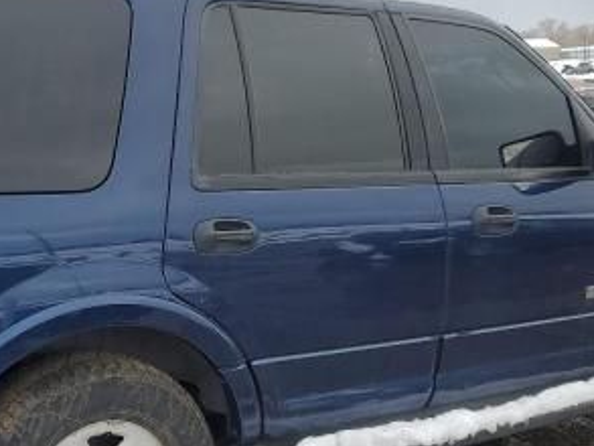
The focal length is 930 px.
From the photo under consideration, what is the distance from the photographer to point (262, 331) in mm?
2937

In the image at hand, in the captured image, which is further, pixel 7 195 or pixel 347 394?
pixel 347 394

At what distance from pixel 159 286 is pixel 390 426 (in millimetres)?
1102

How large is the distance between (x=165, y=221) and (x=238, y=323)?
0.41 m

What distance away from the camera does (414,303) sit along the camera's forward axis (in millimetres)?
3301

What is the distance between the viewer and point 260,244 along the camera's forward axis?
2.88m

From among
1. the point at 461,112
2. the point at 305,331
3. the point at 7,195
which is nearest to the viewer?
the point at 7,195

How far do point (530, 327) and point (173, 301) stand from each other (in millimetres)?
1604

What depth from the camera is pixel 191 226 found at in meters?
2.76

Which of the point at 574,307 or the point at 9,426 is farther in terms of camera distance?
the point at 574,307

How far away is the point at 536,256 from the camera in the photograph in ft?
12.0

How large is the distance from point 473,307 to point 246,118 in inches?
44.8

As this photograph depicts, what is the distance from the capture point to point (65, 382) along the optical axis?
2.57 meters

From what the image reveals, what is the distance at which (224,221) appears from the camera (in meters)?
2.82

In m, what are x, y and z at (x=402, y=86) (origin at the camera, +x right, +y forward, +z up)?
(0.37, 3.43, 0.48)

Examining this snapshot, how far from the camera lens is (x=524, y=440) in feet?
14.8

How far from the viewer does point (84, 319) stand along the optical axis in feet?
8.35

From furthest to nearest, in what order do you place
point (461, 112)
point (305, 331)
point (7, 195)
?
point (461, 112)
point (305, 331)
point (7, 195)

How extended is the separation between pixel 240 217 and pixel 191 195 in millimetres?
172

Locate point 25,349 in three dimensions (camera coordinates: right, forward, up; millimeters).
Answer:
(-736, 2464, -343)

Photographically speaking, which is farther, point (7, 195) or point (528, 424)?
point (528, 424)

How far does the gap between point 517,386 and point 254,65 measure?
1.66 metres

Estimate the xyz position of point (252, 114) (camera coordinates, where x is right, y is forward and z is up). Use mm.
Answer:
(-145, 3006, 345)
